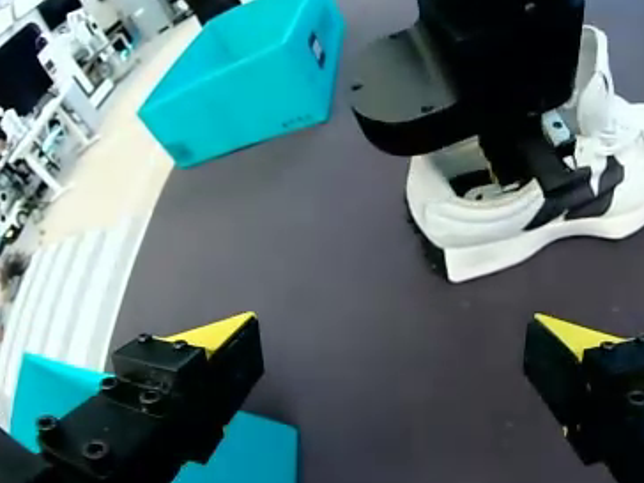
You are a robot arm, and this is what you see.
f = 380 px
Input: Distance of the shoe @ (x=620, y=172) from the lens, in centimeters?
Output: 22 cm
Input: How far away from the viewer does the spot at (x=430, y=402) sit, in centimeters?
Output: 27 cm
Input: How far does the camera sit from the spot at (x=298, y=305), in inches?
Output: 15 in
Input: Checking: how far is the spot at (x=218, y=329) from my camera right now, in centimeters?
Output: 10 cm
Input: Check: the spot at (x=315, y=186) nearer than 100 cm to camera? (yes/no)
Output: Yes
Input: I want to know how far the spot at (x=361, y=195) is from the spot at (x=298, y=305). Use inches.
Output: 6 in
